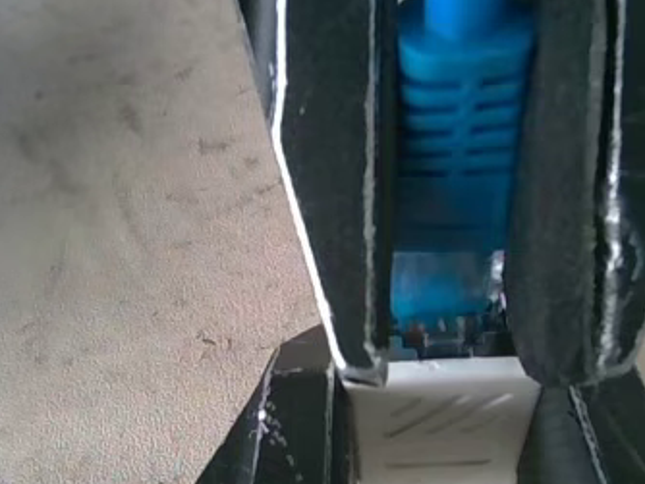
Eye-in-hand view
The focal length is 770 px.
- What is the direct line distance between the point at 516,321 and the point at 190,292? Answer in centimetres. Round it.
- 7 centimetres
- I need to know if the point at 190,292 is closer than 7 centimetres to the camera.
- no
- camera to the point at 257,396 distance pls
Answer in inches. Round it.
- 3 inches
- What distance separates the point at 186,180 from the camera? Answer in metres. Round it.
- 0.13 metres
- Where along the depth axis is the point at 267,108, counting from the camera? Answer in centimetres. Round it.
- 6 centimetres
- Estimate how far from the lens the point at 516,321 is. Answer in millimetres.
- 61 millimetres
